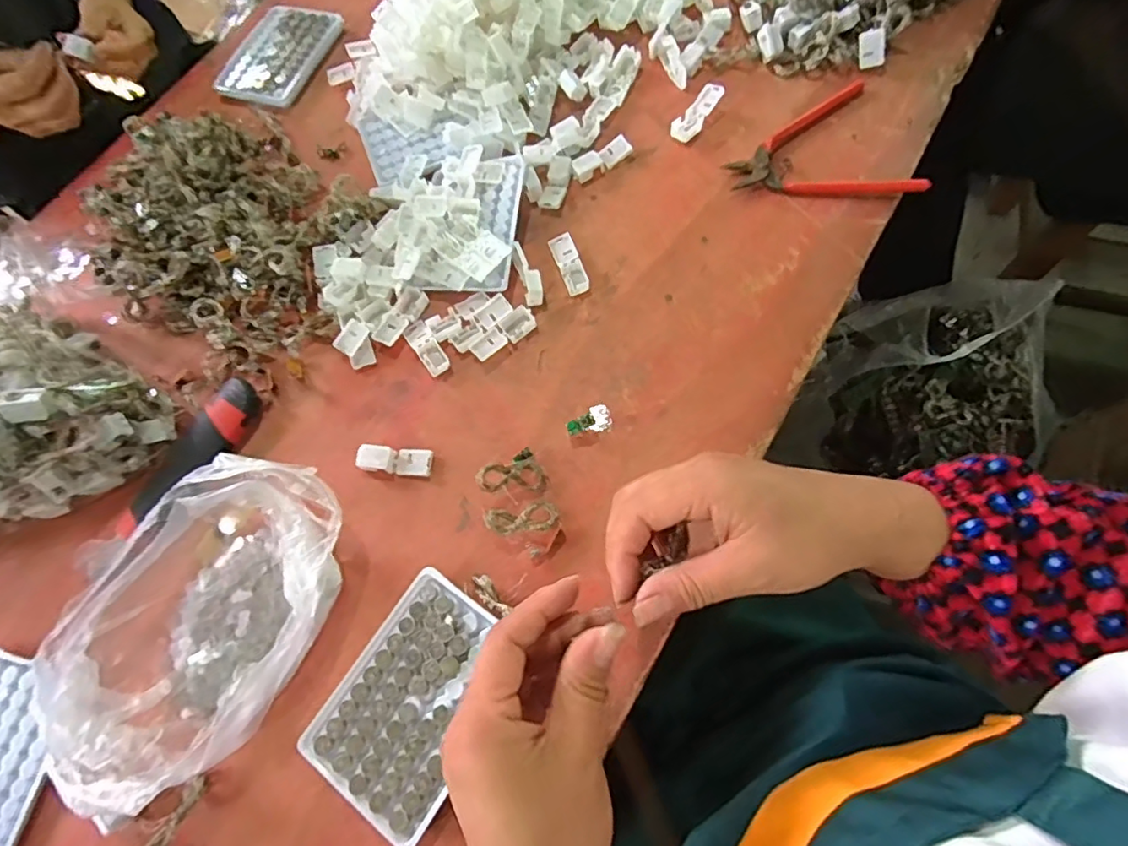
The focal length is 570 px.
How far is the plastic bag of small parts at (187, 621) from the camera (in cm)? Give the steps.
Opposite edges: (303, 466), (71, 811)
True span ≈ 27.2 cm
Span in the image = √((303 − 71)² + (811 − 466)²) = 416 px
Depth = focal length × true span / span in the image = 570 × 27.2 / 416 = 37.3 cm
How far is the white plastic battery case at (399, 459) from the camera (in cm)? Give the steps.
Opposite edges: (356, 457), (432, 464)
True span ≈ 5.7 cm
Span in the image = √((432 − 356)² + (464 − 457)²) = 76 px
Depth = focal length × true span / span in the image = 570 × 5.7 / 76 = 42.8 cm
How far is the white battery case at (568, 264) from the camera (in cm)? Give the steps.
Opposite edges: (557, 235), (582, 294)
True span ≈ 5.2 cm
Span in the image = √((582 − 557)² + (294 − 235)²) = 64 px
Depth = focal length × true span / span in the image = 570 × 5.2 / 64 = 46.3 cm
